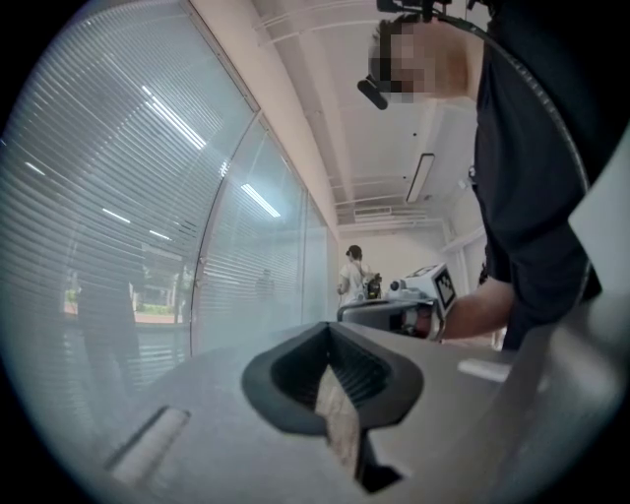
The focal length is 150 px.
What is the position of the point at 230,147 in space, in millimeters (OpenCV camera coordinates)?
(-494, -582, 672)

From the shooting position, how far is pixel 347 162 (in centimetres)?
270.7

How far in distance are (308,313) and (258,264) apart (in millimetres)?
953

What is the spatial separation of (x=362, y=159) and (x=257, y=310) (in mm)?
3094

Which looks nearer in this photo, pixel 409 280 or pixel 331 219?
pixel 409 280

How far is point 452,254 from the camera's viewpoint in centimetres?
303.0

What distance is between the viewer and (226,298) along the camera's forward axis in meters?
0.626

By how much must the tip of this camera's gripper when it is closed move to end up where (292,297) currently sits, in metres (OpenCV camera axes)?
(-0.231, 0.376, 1.163)

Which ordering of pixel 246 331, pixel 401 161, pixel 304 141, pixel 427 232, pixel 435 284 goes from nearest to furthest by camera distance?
pixel 435 284 < pixel 246 331 < pixel 304 141 < pixel 401 161 < pixel 427 232

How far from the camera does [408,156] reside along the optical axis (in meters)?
2.361

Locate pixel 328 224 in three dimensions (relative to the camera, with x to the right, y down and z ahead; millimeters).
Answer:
(204, -490, 2910)

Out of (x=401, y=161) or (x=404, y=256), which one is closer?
(x=401, y=161)

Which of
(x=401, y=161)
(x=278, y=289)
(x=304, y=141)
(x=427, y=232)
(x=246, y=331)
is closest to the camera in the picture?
(x=246, y=331)

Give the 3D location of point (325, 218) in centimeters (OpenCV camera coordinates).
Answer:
(13.5, -58.1, 268.7)

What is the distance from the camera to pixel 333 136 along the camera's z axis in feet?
7.129

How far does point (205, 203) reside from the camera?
21.83 inches

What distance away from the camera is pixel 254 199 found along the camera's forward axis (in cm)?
89.0

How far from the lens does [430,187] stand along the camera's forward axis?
281.5 cm

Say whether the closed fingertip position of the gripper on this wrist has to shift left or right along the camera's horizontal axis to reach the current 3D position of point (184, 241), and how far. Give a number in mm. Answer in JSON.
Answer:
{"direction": "left", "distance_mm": 525}

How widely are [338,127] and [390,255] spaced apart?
3.112 meters

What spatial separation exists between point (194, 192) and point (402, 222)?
3918mm

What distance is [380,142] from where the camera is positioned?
2215 mm

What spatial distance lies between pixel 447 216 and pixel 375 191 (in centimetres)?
202.2

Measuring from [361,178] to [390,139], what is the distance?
3.557 ft

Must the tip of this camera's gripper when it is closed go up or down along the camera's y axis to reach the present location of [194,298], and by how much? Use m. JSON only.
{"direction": "down", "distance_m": 0.138}

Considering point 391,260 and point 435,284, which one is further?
point 391,260

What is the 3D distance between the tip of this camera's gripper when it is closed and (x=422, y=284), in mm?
159
